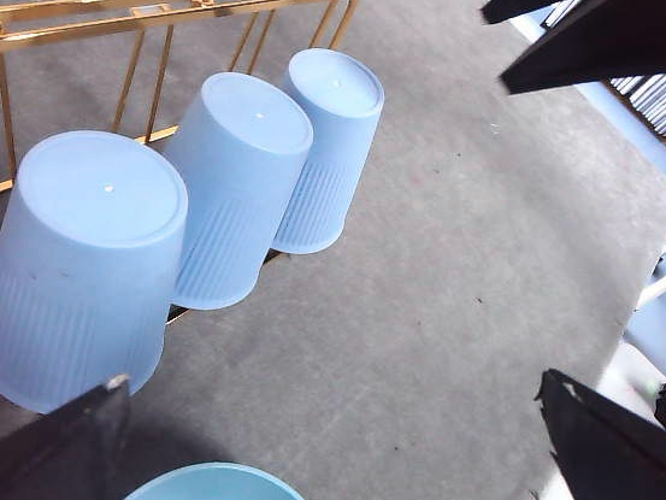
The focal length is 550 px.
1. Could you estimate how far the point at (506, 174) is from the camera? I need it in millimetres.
It's roughly 626 mm from the lens.
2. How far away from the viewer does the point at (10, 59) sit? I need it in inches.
Around 15.7 in.
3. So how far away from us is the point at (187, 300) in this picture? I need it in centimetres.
That's 29.9 cm.
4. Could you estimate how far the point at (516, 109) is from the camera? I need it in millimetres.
It's roughly 726 mm from the lens.
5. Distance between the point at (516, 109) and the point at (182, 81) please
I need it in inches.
It comes to 17.8 in.
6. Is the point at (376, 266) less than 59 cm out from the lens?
yes
